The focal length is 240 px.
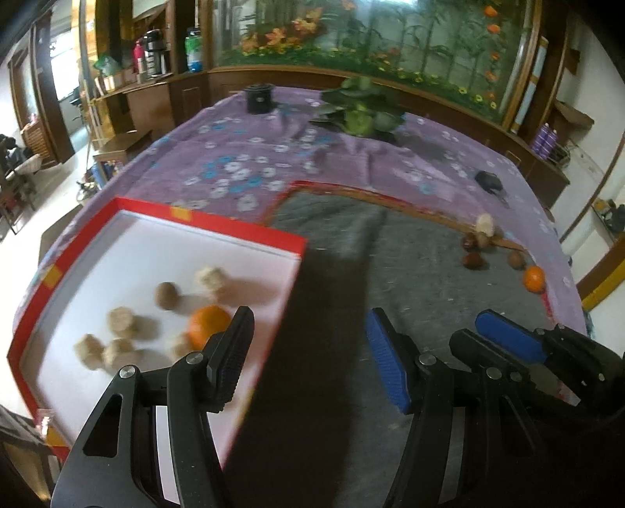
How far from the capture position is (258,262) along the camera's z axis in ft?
0.69

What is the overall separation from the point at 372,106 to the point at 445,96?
3.564 feet

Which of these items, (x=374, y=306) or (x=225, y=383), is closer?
(x=225, y=383)

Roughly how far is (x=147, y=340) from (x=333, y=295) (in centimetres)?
16.0

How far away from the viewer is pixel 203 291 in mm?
170

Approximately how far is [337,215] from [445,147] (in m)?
0.41

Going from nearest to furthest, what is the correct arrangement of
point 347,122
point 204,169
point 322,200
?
1. point 322,200
2. point 204,169
3. point 347,122

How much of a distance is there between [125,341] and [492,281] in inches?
14.48

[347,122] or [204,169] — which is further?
[347,122]

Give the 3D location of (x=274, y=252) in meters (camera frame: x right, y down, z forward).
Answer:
(-0.032, -0.002, 0.217)

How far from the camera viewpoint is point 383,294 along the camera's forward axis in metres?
0.21

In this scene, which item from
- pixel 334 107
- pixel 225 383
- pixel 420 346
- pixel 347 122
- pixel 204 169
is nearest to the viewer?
pixel 225 383

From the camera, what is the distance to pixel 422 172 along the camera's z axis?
0.34m

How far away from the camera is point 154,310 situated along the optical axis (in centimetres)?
16.8

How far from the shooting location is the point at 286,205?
0.860 feet

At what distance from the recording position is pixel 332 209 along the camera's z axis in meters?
0.26

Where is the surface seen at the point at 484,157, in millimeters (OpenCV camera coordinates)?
(456, -254, 467)

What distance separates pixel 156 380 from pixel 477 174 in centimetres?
54.0

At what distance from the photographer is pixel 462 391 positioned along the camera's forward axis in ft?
0.20

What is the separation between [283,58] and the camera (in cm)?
98.1

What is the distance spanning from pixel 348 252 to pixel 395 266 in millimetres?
50

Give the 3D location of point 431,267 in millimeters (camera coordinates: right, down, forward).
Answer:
(129, 12, 232)

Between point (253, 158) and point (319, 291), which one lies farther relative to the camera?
point (253, 158)
